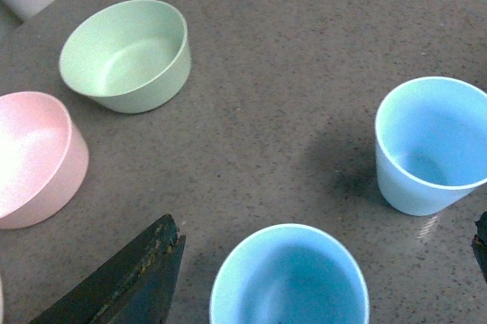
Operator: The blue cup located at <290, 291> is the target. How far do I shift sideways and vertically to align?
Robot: That's 0.007 m to the left and 0.136 m down.
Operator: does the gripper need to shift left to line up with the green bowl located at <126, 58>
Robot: yes
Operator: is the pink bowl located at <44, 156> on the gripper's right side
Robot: no
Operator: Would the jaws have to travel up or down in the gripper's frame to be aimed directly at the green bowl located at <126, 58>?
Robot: To aim directly at the green bowl located at <126, 58>, the end effector must shift, in its own frame, down.
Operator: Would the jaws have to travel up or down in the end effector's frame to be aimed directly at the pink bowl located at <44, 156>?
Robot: In the tool frame, pointing straight at the pink bowl located at <44, 156> requires the gripper to move down.
